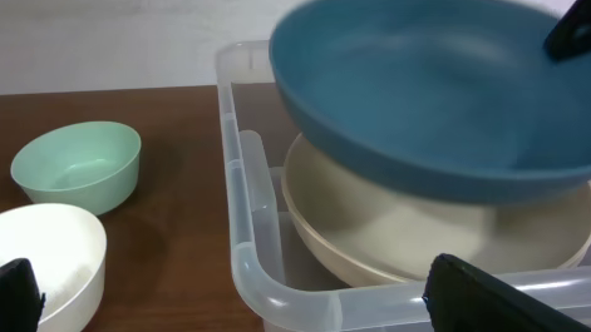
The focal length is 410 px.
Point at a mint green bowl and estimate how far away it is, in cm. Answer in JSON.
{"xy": [75, 167], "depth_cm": 43.3}
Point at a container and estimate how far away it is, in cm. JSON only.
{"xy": [292, 302], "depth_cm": 13.8}
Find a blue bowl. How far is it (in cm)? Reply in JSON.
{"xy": [382, 58], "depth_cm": 28.3}
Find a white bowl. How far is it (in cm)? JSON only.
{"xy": [50, 233], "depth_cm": 31.5}
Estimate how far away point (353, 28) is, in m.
0.280
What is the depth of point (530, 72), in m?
0.261
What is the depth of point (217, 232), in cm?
35.0
